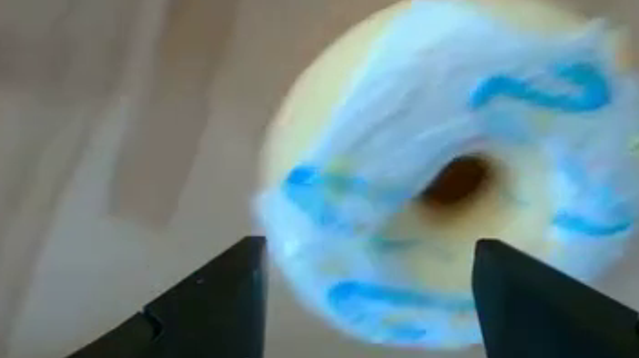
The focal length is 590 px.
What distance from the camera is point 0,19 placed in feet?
0.401

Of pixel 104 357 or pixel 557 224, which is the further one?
pixel 557 224

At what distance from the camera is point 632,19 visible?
0.135 meters

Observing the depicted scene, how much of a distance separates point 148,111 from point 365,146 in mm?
53

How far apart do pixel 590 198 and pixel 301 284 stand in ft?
0.216

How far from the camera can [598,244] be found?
133mm

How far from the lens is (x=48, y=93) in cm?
13.2

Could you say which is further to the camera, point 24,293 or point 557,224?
point 24,293

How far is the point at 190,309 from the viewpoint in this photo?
0.074 m

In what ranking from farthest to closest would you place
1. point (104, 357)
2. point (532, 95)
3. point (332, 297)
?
point (332, 297) > point (532, 95) > point (104, 357)

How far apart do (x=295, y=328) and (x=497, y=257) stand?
9.3 cm

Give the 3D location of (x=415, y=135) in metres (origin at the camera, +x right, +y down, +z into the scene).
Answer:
(0.019, -0.009, 0.115)

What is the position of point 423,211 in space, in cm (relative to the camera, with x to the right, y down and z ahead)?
(2.3, 0.7, 13.2)

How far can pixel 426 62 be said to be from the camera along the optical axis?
0.109m

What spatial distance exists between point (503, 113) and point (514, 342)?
4.6cm

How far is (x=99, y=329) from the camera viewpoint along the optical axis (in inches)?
6.71

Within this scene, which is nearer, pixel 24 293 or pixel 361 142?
pixel 361 142

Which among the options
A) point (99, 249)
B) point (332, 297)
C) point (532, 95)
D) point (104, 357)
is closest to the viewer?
point (104, 357)

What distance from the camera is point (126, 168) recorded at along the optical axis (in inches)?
5.65

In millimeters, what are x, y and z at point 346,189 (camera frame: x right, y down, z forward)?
(6, 2, 120)

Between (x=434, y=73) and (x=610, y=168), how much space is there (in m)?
0.046

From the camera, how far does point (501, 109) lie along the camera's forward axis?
114mm

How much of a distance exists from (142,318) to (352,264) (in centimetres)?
6.4
